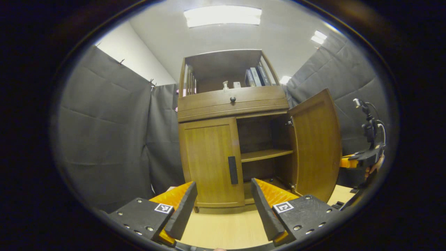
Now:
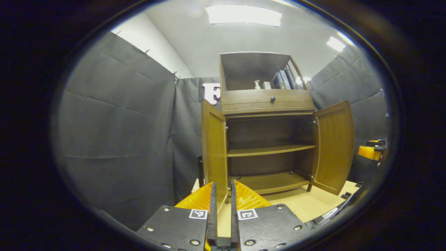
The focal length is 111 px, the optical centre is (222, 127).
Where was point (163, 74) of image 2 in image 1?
[138, 83]
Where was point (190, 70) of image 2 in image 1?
[173, 77]
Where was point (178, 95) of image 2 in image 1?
[153, 103]
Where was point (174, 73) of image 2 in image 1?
[150, 81]
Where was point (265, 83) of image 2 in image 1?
[235, 84]
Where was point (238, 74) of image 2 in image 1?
[209, 77]
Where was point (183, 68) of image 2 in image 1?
[165, 76]
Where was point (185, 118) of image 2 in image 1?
[160, 126]
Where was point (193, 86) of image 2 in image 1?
[168, 93]
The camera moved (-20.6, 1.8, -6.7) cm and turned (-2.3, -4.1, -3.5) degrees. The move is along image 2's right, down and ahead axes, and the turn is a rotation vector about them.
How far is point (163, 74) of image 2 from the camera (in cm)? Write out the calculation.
In image 1: (138, 83)
Lens distortion: too large to triangulate
Estimated depth ~ 118.7 cm
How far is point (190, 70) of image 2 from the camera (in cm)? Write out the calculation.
In image 1: (173, 77)
Lens distortion: too large to triangulate
Estimated depth ~ 274.8 cm
